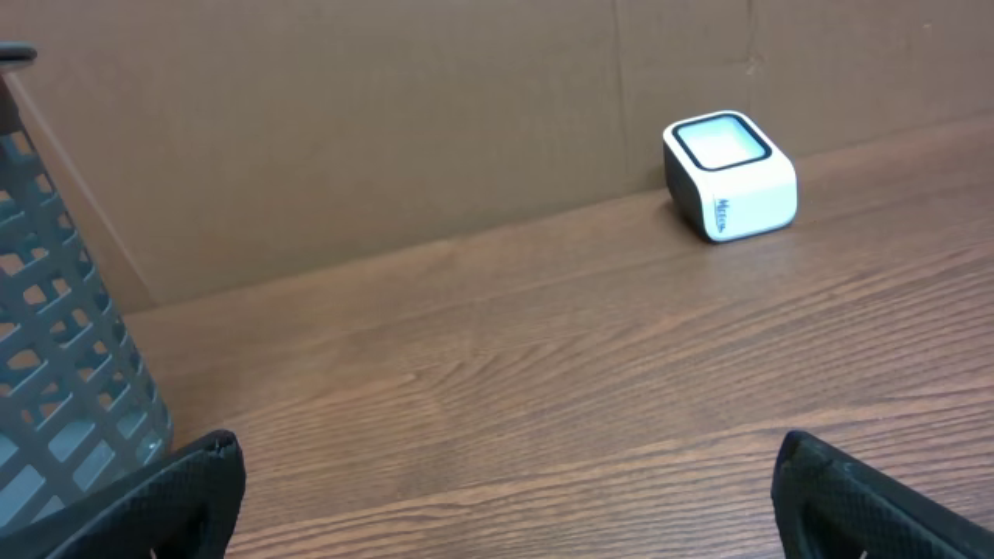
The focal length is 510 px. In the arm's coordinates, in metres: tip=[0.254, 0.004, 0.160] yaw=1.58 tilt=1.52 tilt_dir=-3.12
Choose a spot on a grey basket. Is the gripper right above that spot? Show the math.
Grey basket: at (84, 416)
Going straight down, the gripper lands: below the picture
Gap right in the picture ≈ -0.245 m
Gap up in the picture ≈ 0.134 m
Picture right, in the arm's axes = (cos(yaw), sin(yaw)) = (cos(1.58), sin(1.58)) = (-0.009, 1.000)
Picture up, in the arm's axes = (-sin(yaw), cos(yaw)) = (-1.000, -0.009)
Move = gap right · picture right + gap up · picture up = -0.245 · (-0.009, 1.000) + 0.134 · (-1.000, -0.009) = (-0.132, -0.246) m
New position = tip + move = (0.254, 0.004) + (-0.132, -0.246) = (0.122, -0.242) m
Length of the move = √((-0.132)² + (-0.246)²) = 0.279 m
Lined up (within 0.02 m)? 0.279 ≥ 0.02, so no
